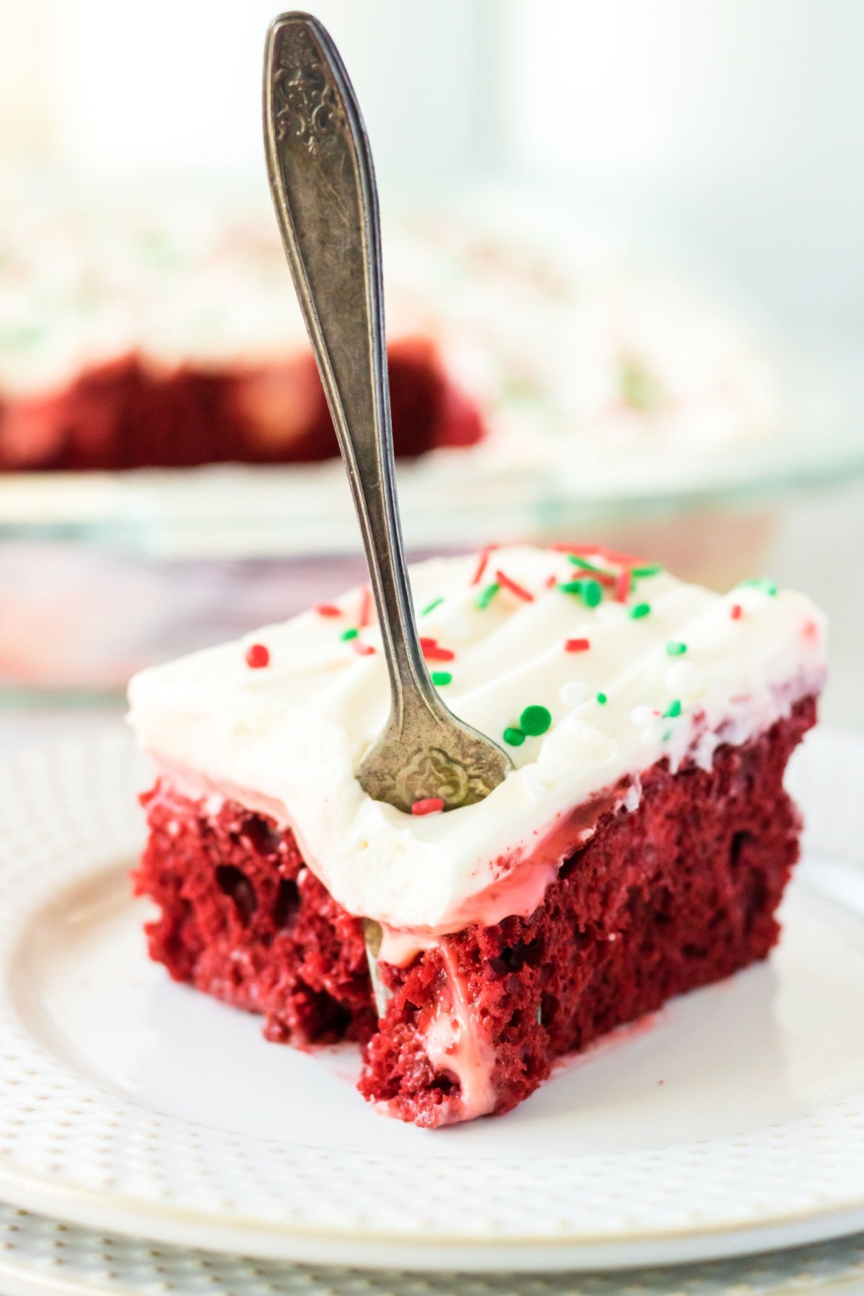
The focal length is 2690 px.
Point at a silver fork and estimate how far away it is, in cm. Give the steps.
Location: (358, 402)
Edges: (296, 13), (381, 1009)
Span in the image = √((381 - 296)² + (1009 - 13)²) = 1000 px
Actual span ≈ 14.5 cm
Distance = focal length · actual span / span in the image = 2690 · 14.5 / 1000 = 39.0 cm
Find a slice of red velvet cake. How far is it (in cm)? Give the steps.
Location: (513, 868)
Edges: (150, 926), (813, 718)
Span in the image = √((813 - 150)² + (926 - 718)²) = 695 px
Actual span ≈ 11.0 cm
Distance = focal length · actual span / span in the image = 2690 · 11.0 / 695 = 42.6 cm
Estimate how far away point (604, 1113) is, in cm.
40.8
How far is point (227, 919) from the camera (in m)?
0.444
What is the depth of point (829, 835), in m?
0.502
